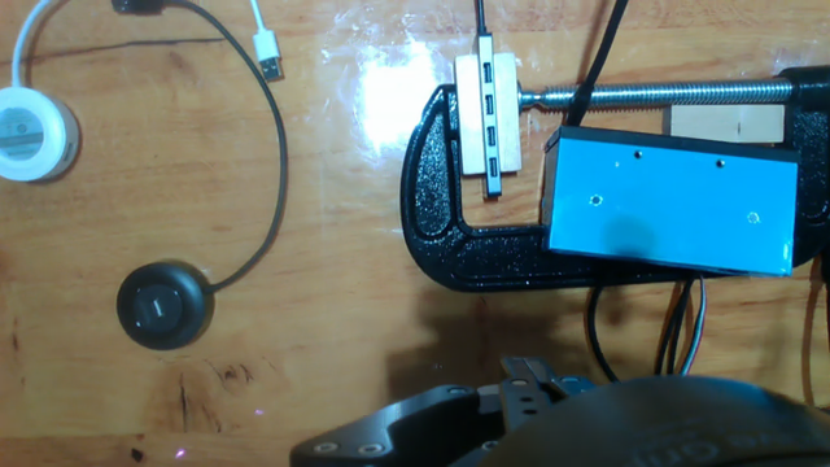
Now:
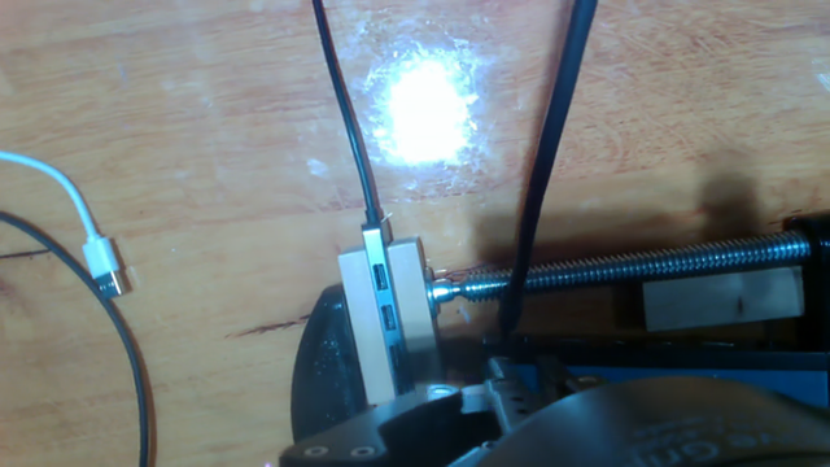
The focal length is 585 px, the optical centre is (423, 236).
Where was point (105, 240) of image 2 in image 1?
[271, 33]
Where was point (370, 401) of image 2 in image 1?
[465, 171]
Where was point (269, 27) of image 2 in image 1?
out of view
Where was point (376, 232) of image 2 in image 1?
[489, 39]
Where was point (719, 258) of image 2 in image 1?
[728, 92]
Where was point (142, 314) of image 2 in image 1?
[289, 98]
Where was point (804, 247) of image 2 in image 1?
[788, 88]
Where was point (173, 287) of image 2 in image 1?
[316, 79]
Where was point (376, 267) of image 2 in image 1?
[485, 65]
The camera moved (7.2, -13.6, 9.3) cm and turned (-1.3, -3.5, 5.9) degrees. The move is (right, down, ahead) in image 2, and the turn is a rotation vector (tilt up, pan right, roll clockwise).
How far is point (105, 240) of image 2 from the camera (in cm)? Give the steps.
In image 1: (271, 33)
Lens distortion: small
Without the rotation = (271, 33) rotated by (1.3, 3.5, -5.9) degrees = (287, 36)
Shift in y = 36 − 240 = -204 px
Pixels from centre = 36 − 236 = -200 px
Depth = (focal length × move down − pixels from centre × move ahead) / shift = (585 × (-13.6) − (-200) × 9.3) / (-204) = (-7956 − (-1860)) / (-204) = -6096 / (-204) = 29.9 cm
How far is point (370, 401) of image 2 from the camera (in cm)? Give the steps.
In image 1: (465, 171)
Lens distortion: small
Without the rotation = (465, 171) rotated by (1.3, 3.5, -5.9) degrees = (494, 151)
Shift in y = 151 − 401 = -250 px
Pixels from centre = 151 − 236 = -85 px
Depth = (focal length × move down − pixels from centre × move ahead) / shift = (585 × (-13.6) − (-85) × 9.3) / (-250) = (-7956 − (-790.5)) / (-250) = -7165.5 / (-250) = 28.7 cm
